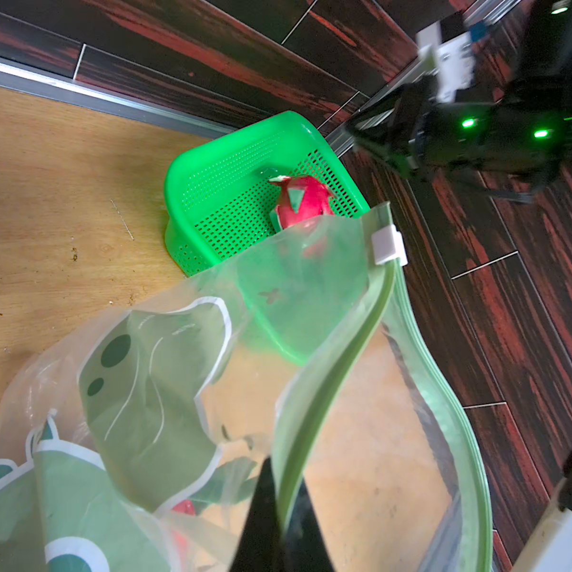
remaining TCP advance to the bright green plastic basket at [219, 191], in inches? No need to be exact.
~16 in.
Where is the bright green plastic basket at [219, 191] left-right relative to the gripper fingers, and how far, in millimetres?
Left 76 mm.
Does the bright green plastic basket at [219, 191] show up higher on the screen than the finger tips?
Yes.
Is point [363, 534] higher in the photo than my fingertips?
No.
